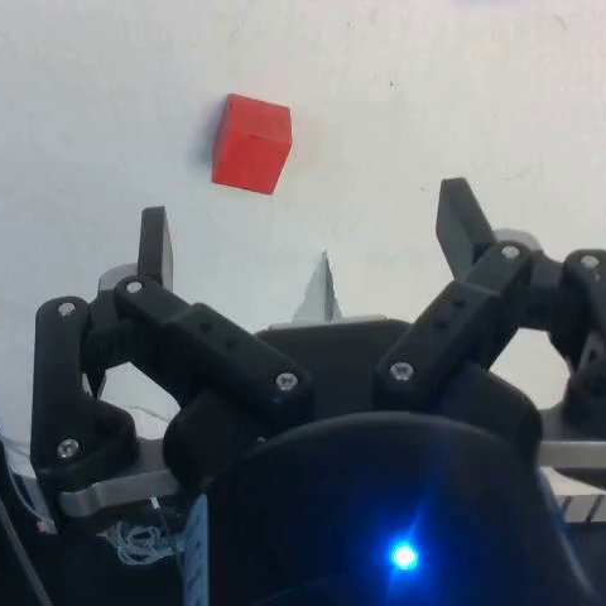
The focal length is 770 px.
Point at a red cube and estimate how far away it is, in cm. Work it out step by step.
Location: (250, 144)
Edge pixels: (241, 189), (263, 102)
Size in pixels = √((263 - 241)² + (189 - 102)²) = 90 px
Actual size ≈ 6.7 cm
Depth = focal length · actual size / size in pixels = 770 · 6.7 / 90 = 57.3 cm
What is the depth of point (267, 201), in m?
0.657
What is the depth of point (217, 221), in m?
0.674
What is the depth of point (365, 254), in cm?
69.7
